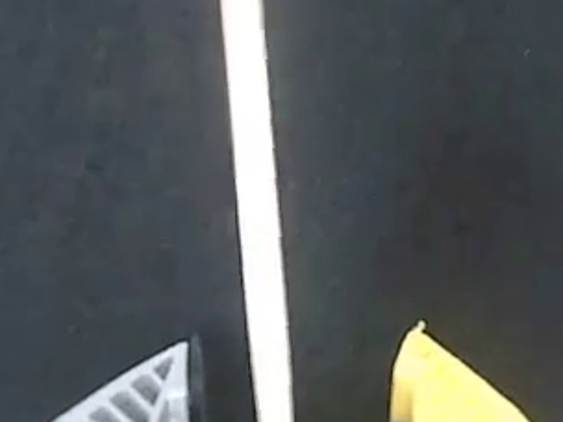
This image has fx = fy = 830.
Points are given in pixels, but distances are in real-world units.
Measured point to point, point x=193, y=197 and point x=91, y=371 are 3.4 cm apart.
In camera coordinates, point x=50, y=389 has a depth of 13.3 cm.
Looking through the camera, point x=193, y=197 is about 14.7 cm away.
Point x=91, y=130 has a depth from the camera of 14.2 cm.
